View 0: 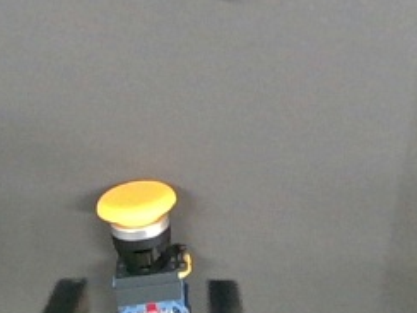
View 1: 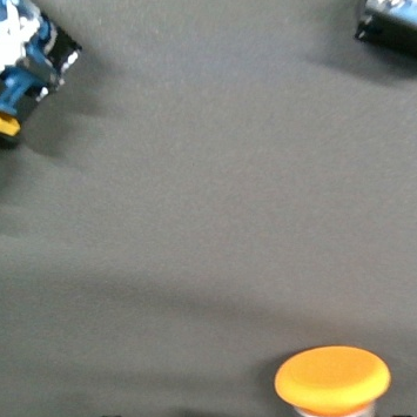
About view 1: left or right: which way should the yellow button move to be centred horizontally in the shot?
left
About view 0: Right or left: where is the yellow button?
left
